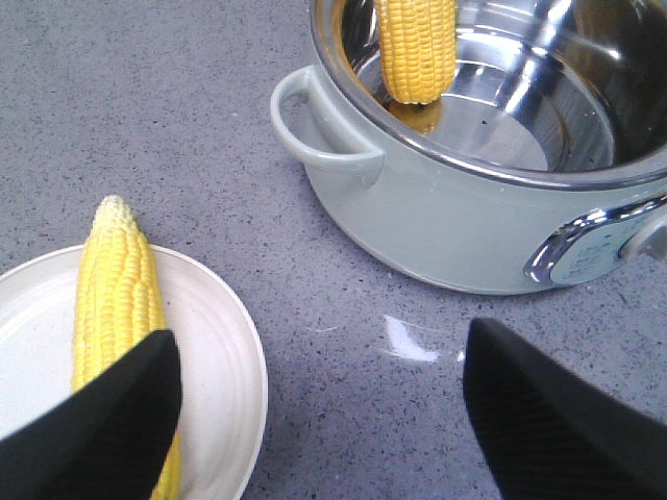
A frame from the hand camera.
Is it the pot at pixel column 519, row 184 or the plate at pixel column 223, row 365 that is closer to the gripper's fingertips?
pot
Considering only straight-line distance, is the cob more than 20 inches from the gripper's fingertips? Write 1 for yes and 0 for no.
0
